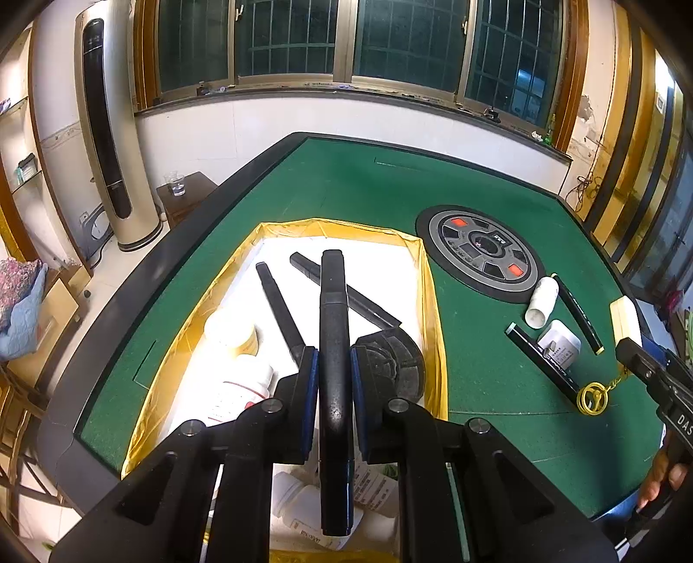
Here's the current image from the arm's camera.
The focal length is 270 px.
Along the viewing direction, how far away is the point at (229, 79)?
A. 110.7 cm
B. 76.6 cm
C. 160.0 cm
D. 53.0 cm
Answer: A
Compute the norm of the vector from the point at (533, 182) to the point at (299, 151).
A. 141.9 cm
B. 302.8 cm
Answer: A
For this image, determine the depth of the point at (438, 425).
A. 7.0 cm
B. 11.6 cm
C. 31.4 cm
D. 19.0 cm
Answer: A
